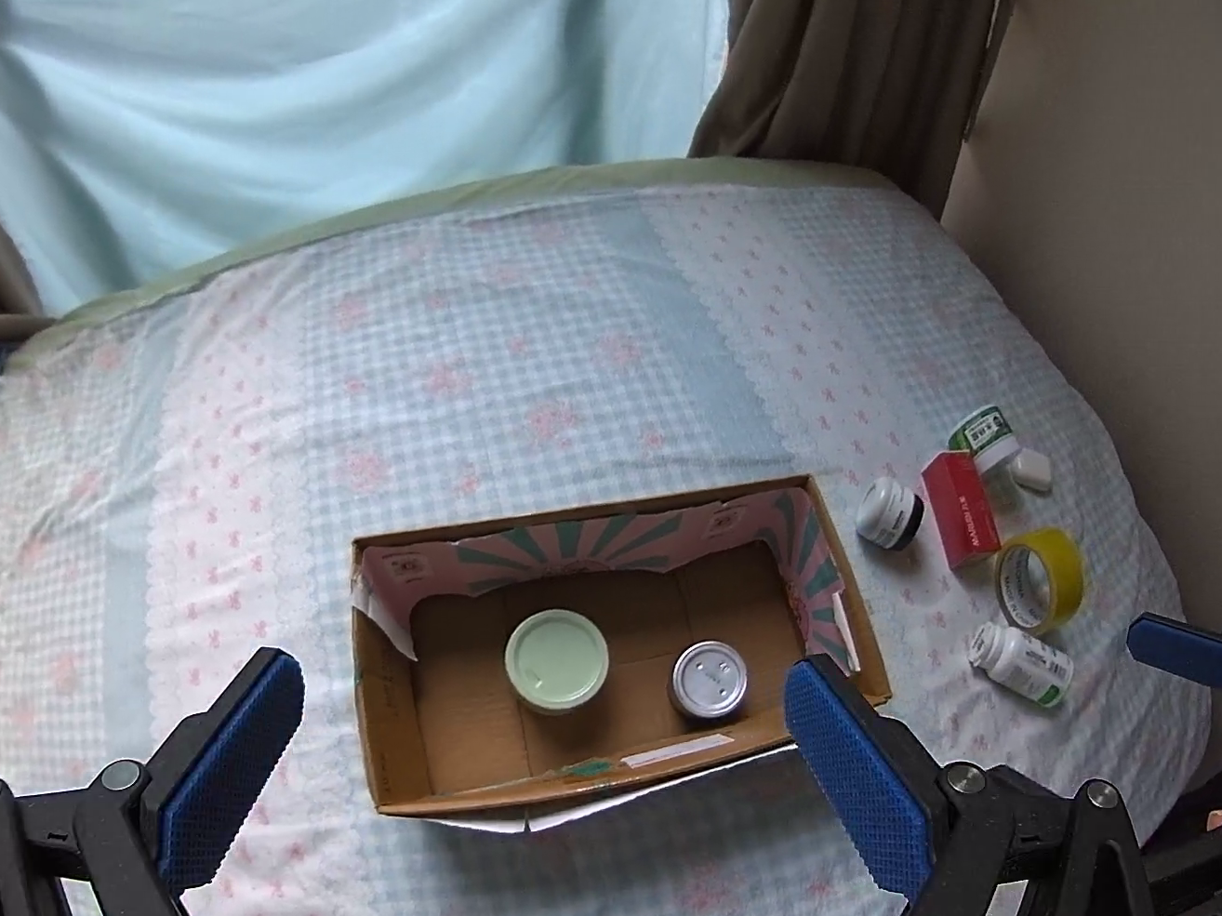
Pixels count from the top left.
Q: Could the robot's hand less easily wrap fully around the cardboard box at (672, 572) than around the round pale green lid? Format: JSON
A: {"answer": "yes"}
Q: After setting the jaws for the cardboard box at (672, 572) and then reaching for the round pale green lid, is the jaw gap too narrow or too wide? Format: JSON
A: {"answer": "too wide"}
